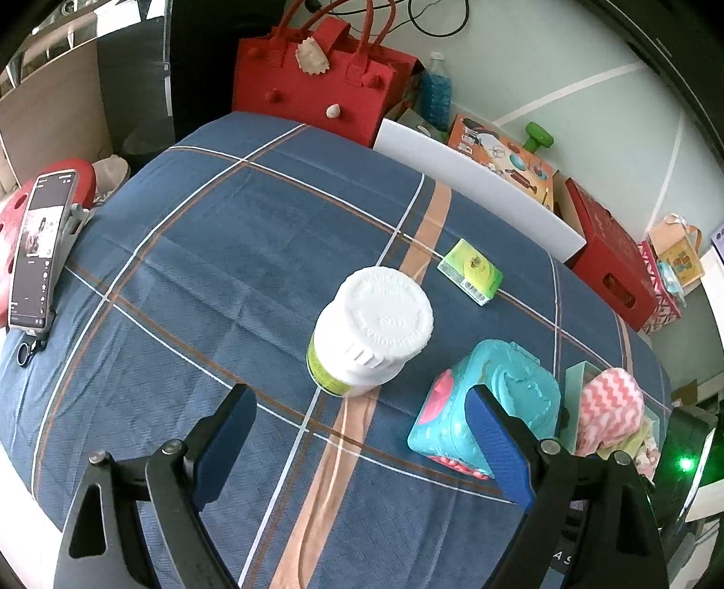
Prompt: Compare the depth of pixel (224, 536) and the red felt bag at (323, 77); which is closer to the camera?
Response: pixel (224, 536)

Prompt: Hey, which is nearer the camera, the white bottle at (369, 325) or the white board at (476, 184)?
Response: the white bottle

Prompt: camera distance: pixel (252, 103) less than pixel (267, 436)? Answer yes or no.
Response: no

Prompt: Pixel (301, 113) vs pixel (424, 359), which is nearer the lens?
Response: pixel (424, 359)

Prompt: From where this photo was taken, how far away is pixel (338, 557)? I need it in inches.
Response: 5.5 inches

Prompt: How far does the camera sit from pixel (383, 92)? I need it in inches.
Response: 13.9 inches

